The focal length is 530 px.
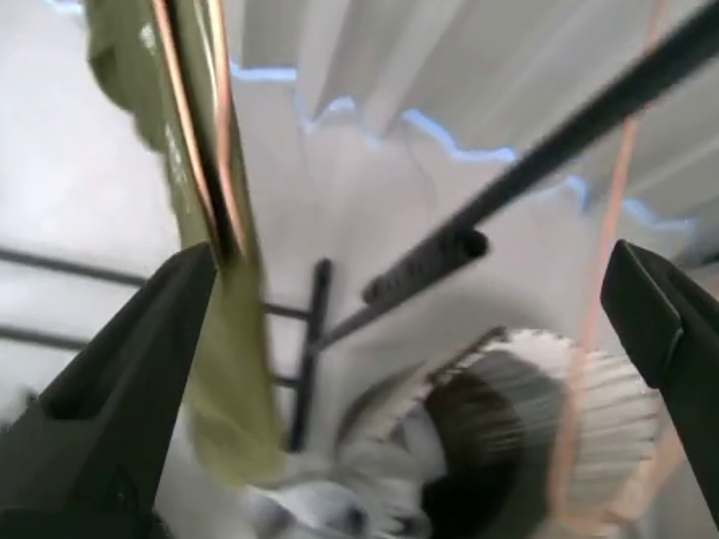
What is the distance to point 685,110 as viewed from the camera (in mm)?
1060

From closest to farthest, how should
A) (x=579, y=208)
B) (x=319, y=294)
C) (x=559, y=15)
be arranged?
(x=559, y=15), (x=319, y=294), (x=579, y=208)

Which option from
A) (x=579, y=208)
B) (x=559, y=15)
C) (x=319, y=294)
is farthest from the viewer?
(x=579, y=208)

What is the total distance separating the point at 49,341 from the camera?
0.986 meters

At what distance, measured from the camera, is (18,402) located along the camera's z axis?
3.112ft

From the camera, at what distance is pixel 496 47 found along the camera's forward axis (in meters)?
1.044

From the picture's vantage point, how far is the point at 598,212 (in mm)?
1467

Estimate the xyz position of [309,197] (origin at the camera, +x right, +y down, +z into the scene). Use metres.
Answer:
(-0.114, -0.167, 1.215)

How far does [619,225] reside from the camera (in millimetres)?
1478

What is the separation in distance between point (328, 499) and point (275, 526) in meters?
0.080

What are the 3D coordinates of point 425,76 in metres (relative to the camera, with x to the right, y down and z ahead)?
(0.145, -0.420, 1.133)

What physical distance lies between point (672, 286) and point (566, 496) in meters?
0.792

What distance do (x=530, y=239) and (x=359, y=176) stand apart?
0.484 m

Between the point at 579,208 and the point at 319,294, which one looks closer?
the point at 319,294

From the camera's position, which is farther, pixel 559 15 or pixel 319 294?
pixel 319 294

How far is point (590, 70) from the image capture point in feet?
3.428

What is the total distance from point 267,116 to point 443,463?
0.895 m

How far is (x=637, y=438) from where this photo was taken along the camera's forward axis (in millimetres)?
786

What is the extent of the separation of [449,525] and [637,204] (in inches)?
40.14

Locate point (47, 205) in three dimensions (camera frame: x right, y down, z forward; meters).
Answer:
(-0.623, -0.128, 1.055)

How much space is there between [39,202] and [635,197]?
1456 millimetres

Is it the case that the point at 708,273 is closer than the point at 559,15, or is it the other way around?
the point at 559,15

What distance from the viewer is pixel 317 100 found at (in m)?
1.196
